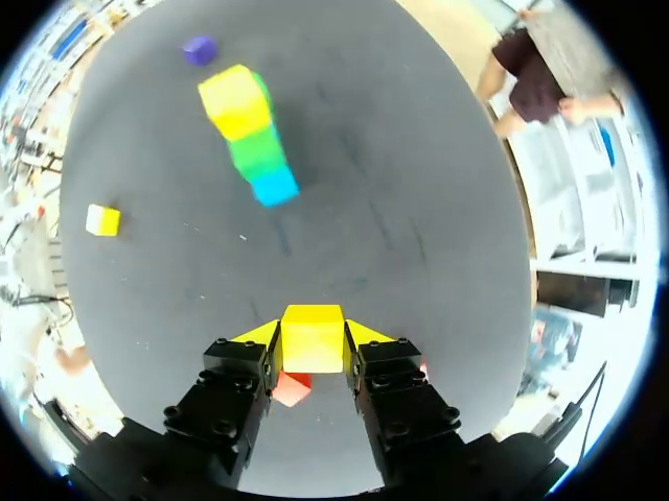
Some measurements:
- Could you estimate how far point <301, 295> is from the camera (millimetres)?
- 185 mm
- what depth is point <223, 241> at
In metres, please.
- 0.182 m
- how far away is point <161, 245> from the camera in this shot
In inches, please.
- 7.0 in
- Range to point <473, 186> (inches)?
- 7.6 in
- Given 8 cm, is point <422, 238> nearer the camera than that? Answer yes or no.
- No
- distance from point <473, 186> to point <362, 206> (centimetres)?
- 13.4 cm
